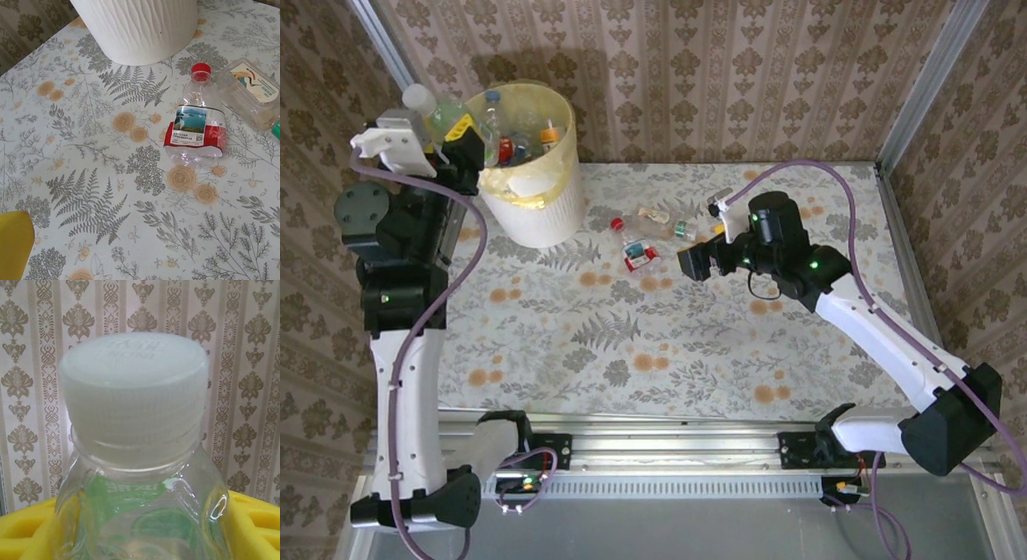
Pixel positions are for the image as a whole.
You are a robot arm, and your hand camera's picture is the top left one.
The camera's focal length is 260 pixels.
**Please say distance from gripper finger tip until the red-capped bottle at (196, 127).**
28.9 cm

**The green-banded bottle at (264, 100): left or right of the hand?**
right

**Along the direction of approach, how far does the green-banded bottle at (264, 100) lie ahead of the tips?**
25.8 cm

